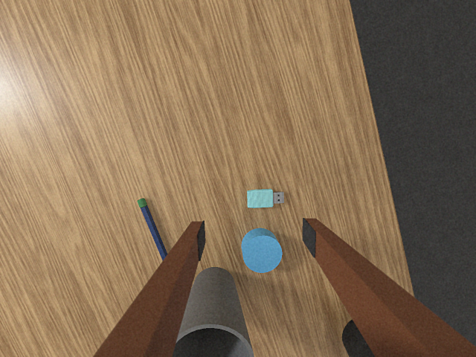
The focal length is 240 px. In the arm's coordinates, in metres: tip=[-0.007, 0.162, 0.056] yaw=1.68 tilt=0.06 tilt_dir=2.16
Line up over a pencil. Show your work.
Pencil: pixel (152, 227)
Where the gripper would land: (242, 196)
Error right in the image ~ -0.095 m
Error up in the image ~ -0.028 m
Image right, in the arm's axes = (cos(yaw), sin(yaw)) = (cos(1.68), sin(1.68)) = (-0.109, 0.994)
Image up, in the arm's axes = (-sin(yaw), cos(yaw)) = (-0.994, -0.109)
Move = error right * image right + error up * image up = -0.095 * (-0.109, 0.994) + (-0.028) * (-0.994, -0.109) = (0.038, -0.091) m
New position = tip + move = (-0.007, 0.162) + (0.038, -0.091) = (0.031, 0.071) m
Length of the move = sqrt(0.038**2 + (-0.091)**2) = 0.099 m
Already lined up (within 0.02 m)? 0.099 >= 0.02, so no
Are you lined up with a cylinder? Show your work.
Cylinder: pixel (261, 251)
Where the gripper would land: (242, 196)
Error right in the image ~ 0.016 m
Error up in the image ~ -0.052 m
Image right, in the arm's axes = (cos(yaw), sin(yaw)) = (cos(1.68), sin(1.68)) = (-0.109, 0.994)
Image up, in the arm's axes = (-sin(yaw), cos(yaw)) = (-0.994, -0.109)
Move = error right * image right + error up * image up = 0.016 * (-0.109, 0.994) + (-0.052) * (-0.994, -0.109) = (0.050, 0.022) m
New position = tip + move = (-0.007, 0.162) + (0.050, 0.022) = (0.043, 0.184) m
Length of the move = sqrt(0.050**2 + 0.022**2) = 0.055 m
Lined up (within 0.02 m)? 0.055 >= 0.02, so no
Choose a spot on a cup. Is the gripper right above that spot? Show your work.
Cup: pixel (216, 312)
Where the gripper would land: (242, 196)
Error right in the image ~ -0.028 m
Error up in the image ~ -0.070 m
Image right, in the arm's axes = (cos(yaw), sin(yaw)) = (cos(1.68), sin(1.68)) = (-0.109, 0.994)
Image up, in the arm's axes = (-sin(yaw), cos(yaw)) = (-0.994, -0.109)
Move = error right * image right + error up * image up = -0.028 * (-0.109, 0.994) + (-0.070) * (-0.994, -0.109) = (0.073, -0.020) m
New position = tip + move = (-0.007, 0.162) + (0.073, -0.020) = (0.066, 0.142) m
Length of the move = sqrt(0.073**2 + (-0.020)**2) = 0.076 m
Lined up (within 0.02 m)? 0.076 >= 0.02, so no
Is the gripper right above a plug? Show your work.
Plug: pixel (264, 198)
Where the gripper would land: (242, 196)
Error right in the image ~ 0.023 m
Error up in the image ~ -0.001 m
Image right, in the arm's axes = (cos(yaw), sin(yaw)) = (cos(1.68), sin(1.68)) = (-0.109, 0.994)
Image up, in the arm's axes = (-sin(yaw), cos(yaw)) = (-0.994, -0.109)
Move = error right * image right + error up * image up = 0.023 * (-0.109, 0.994) + (-0.001) * (-0.994, -0.109) = (-0.002, 0.023) m
New position = tip + move = (-0.007, 0.162) + (-0.002, 0.023) = (-0.009, 0.185) m
Length of the move = sqrt((-0.002)**2 + 0.023**2) = 0.023 m
Lined up (within 0.02 m)? 0.023 >= 0.02, so no
